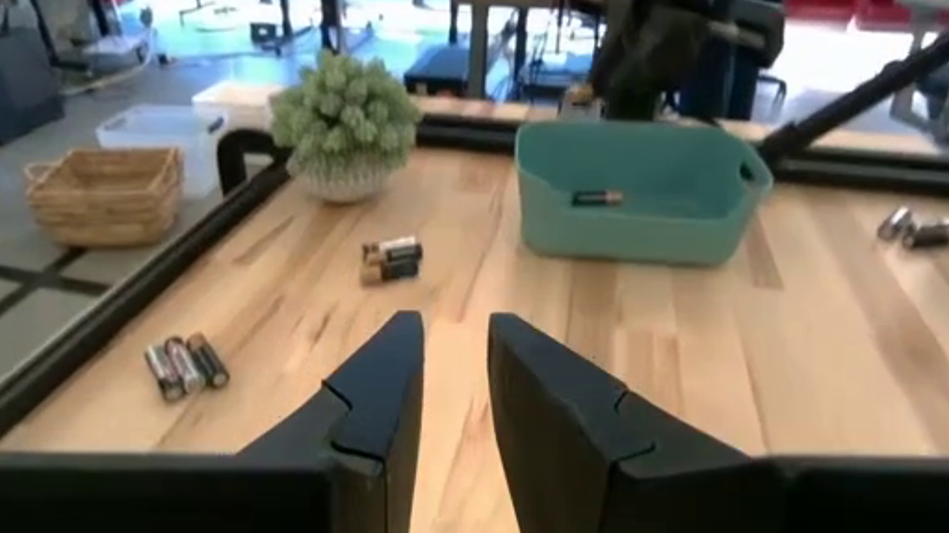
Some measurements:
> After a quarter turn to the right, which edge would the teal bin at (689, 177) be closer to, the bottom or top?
bottom
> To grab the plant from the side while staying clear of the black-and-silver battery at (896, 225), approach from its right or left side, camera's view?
left
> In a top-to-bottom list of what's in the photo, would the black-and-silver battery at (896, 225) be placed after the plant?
yes
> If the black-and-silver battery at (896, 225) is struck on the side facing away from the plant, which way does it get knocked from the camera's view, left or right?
left
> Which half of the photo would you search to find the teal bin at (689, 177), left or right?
right
